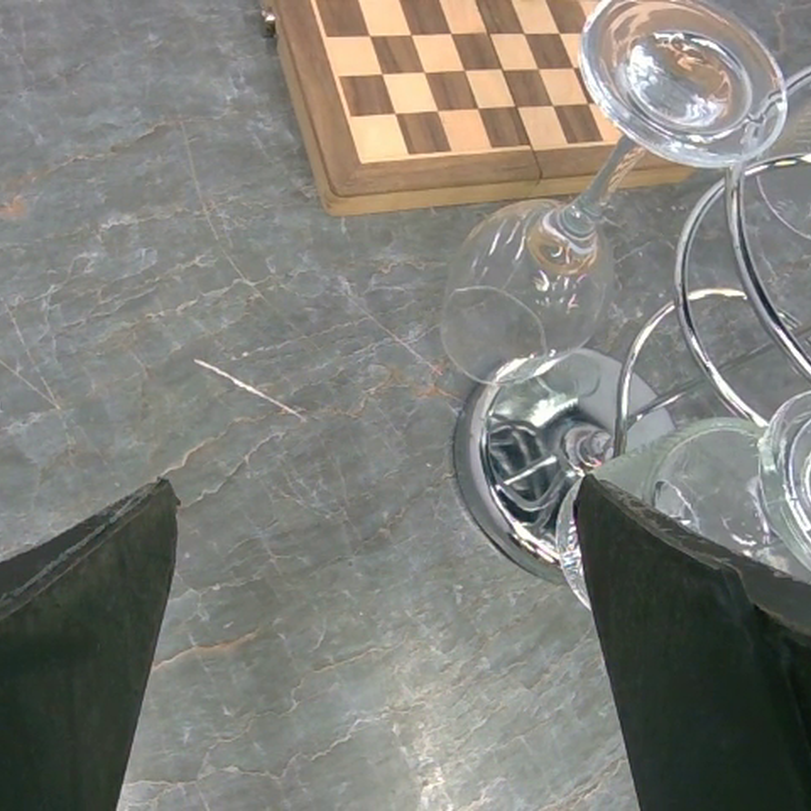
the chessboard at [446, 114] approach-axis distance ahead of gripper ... 14.5 inches
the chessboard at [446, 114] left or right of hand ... Right
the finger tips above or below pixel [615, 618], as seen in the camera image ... Above
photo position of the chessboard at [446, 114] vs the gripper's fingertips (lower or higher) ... Higher
